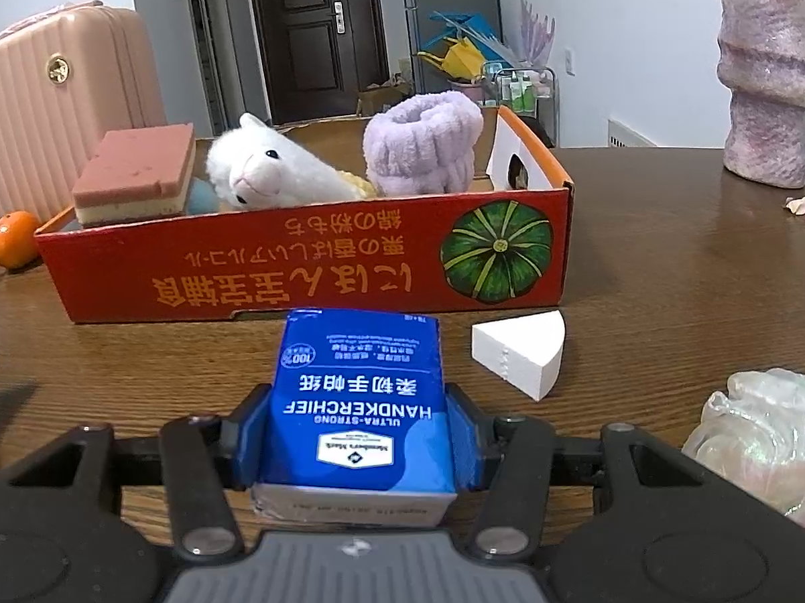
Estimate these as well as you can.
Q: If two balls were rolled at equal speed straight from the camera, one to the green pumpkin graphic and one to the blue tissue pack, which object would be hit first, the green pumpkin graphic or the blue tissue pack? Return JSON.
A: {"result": "the blue tissue pack"}
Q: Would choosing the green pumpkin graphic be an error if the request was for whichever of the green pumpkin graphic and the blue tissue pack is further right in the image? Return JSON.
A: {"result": "no"}
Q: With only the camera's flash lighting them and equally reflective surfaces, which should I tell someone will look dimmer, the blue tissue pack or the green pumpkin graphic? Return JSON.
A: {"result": "the green pumpkin graphic"}
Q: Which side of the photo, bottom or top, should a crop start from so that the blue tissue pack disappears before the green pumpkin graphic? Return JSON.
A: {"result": "bottom"}
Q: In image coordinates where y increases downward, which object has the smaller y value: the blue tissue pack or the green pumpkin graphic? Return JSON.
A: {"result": "the green pumpkin graphic"}
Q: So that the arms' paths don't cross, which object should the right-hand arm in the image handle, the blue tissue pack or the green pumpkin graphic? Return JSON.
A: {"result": "the green pumpkin graphic"}
